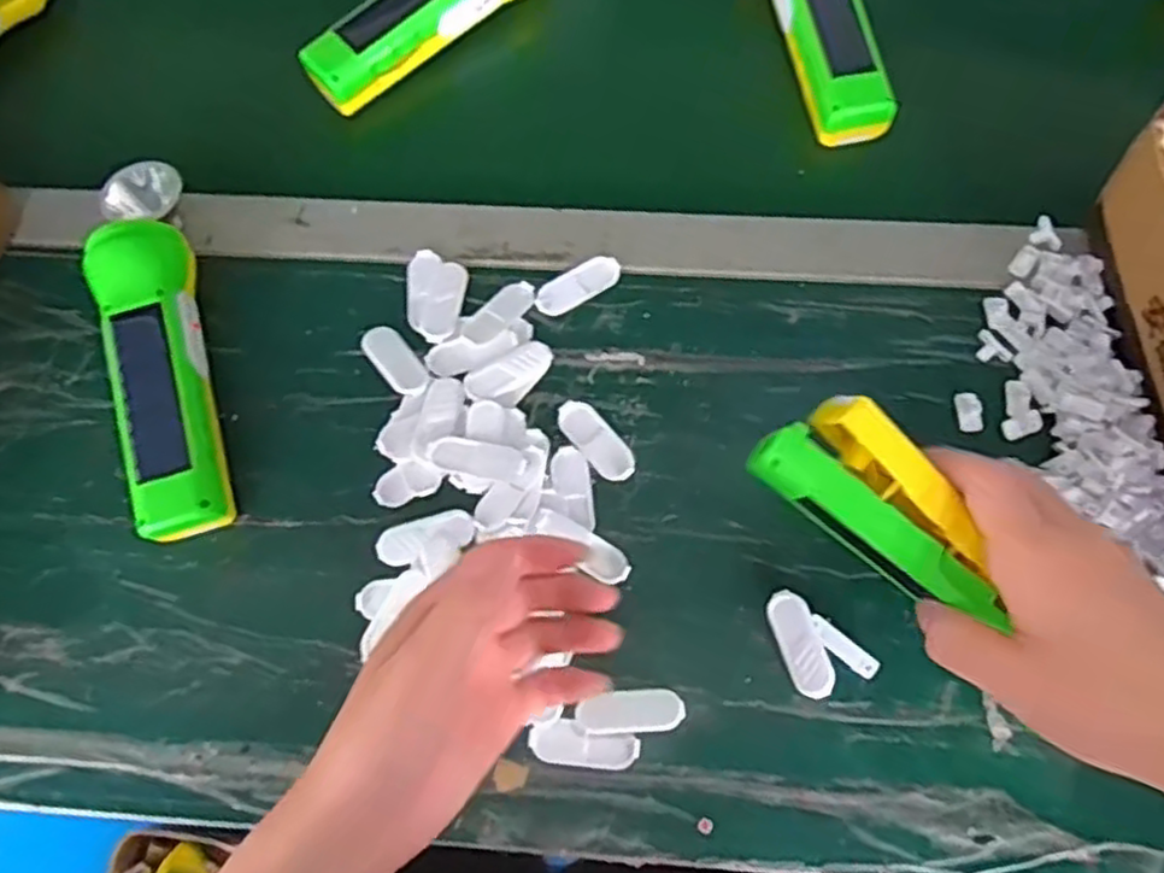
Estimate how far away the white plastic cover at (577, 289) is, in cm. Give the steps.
Endpoints: (537, 309), (618, 262)
True span ≈ 5.3 cm
Span in pixels = √((618 − 537)² + (309 − 262)²) = 94 px
Focal length ≈ 840 px
Distance = focal length × true span ÷ span in pixels = 840 × 5.3 ÷ 94 = 47.4 cm
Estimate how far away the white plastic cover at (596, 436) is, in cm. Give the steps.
Endpoints: (564, 403), (628, 478)
True span ≈ 5.2 cm
Span in pixels = √((628 − 564)² + (478 − 403)²) = 99 px
Distance = focal length × true span ÷ span in pixels = 840 × 5.2 ÷ 99 = 44.1 cm
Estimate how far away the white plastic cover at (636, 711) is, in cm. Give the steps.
Endpoints: (574, 715), (685, 709)
True span ≈ 5.3 cm
Span in pixels = √((685 − 574)² + (715 − 709)²) = 111 px
Distance = focal length × true span ÷ span in pixels = 840 × 5.3 ÷ 111 = 40.1 cm
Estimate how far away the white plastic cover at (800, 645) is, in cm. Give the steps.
Endpoints: (778, 591), (822, 699)
True span ≈ 5.6 cm
Span in pixels = √((822 − 778)² + (699 − 591)²) = 117 px
Distance = focal length × true span ÷ span in pixels = 840 × 5.6 ÷ 117 = 40.2 cm
